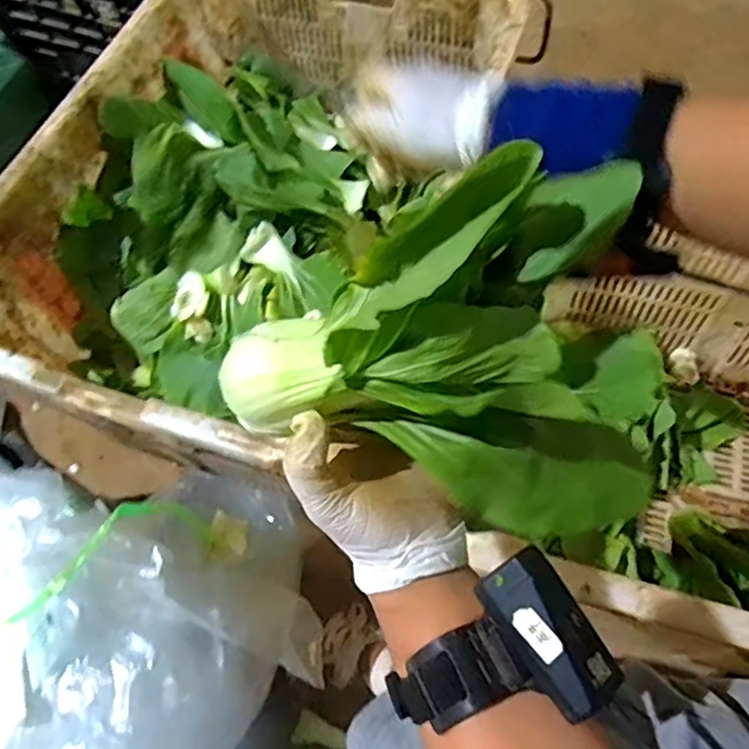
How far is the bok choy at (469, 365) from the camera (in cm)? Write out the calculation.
Edges: (219, 373), (663, 376)
Actual size: about 20.9 cm
Size in the image = sqrt((663 - 219)^2 + (376 - 373)^2) = 444 px
Focal length: about 640 px
Distance = focal length * actual size / size in the image = 640 * 20.9 / 444 = 30.1 cm
